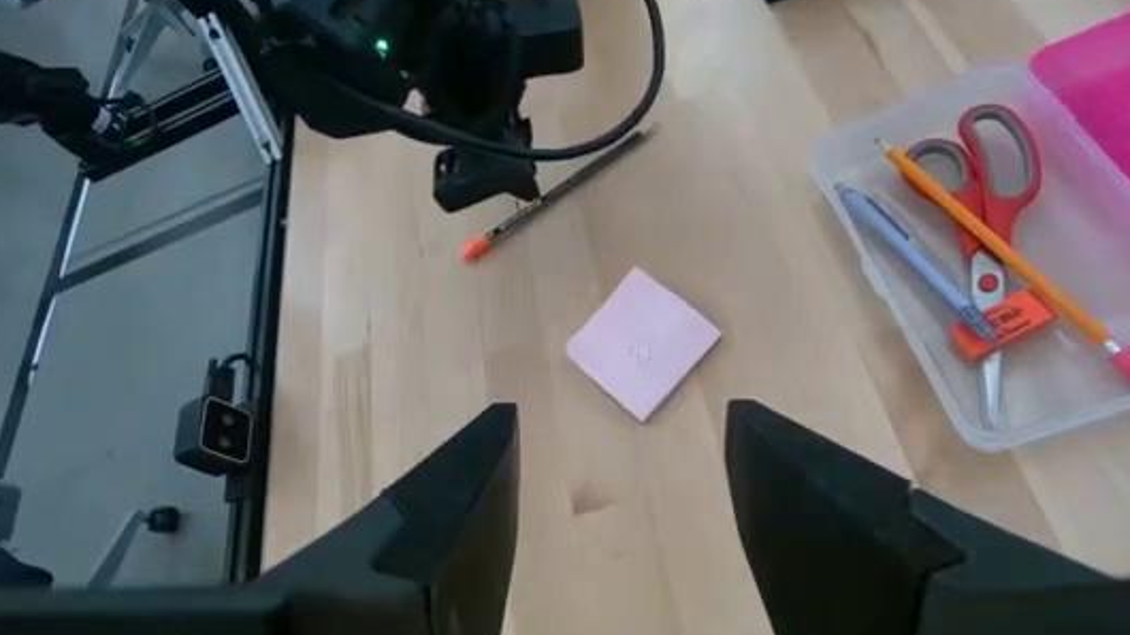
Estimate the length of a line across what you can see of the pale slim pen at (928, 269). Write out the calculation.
Real size: about 13.3 cm
Edge pixels: (836, 184), (994, 330)
Size in the image = sqrt((994 - 836)^2 + (330 - 184)^2) = 215 px
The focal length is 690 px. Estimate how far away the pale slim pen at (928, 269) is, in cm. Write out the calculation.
Distance from the camera = focal length * real size / size in the image = 690 * 13.3 / 215 = 42.7 cm
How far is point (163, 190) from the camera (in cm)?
246.4
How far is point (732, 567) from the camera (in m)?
0.364
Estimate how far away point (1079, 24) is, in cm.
44.7
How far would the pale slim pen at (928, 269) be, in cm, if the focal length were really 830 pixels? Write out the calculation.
Distance from the camera = focal length * real size / size in the image = 830 * 13.3 / 215 = 51.3 cm
